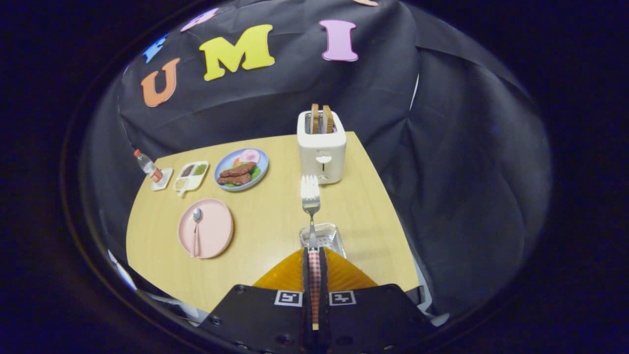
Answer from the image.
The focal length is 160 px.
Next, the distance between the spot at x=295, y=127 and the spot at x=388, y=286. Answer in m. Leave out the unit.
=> 0.802
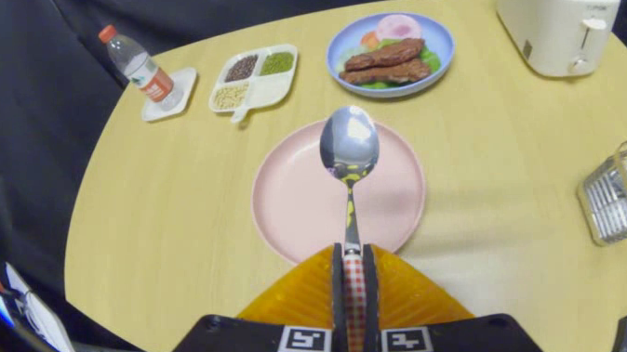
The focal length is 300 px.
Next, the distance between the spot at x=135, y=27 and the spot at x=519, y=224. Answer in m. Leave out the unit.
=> 1.028
